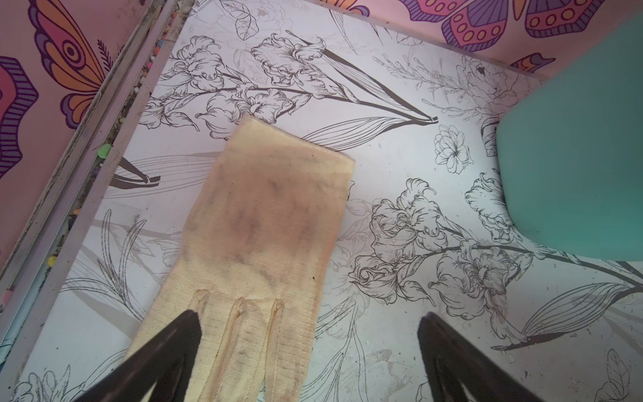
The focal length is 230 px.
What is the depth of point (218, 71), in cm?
26.1
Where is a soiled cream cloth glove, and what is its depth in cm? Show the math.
Position in the image: (264, 216)
Endpoints: (181, 244), (320, 301)
Apparent span = sqrt((320 - 181)**2 + (301 - 244)**2) = 150 px
True span ~ 12.8 cm
Depth = focal length * true span / apparent span = 230 * 12.8 / 150 = 19.6 cm
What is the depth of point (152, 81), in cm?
24.6
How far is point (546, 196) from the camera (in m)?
0.233
